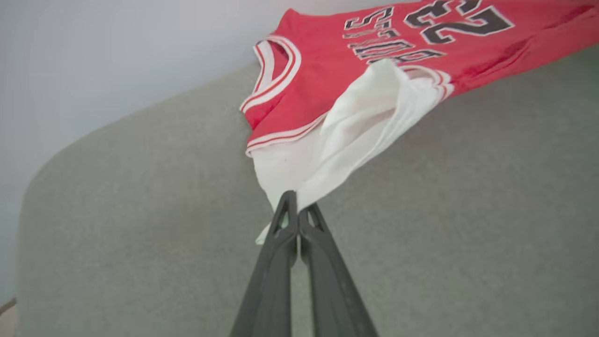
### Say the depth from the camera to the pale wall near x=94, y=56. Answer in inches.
The depth is 12.7 inches.

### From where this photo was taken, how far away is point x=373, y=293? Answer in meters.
Around 0.182 meters.

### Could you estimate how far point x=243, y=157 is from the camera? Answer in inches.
9.6 inches from the camera.

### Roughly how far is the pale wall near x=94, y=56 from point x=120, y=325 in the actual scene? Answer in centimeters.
approx 35.4 centimeters

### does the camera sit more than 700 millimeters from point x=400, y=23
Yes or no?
no

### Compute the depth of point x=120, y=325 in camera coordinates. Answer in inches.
About 7.5 inches from the camera.

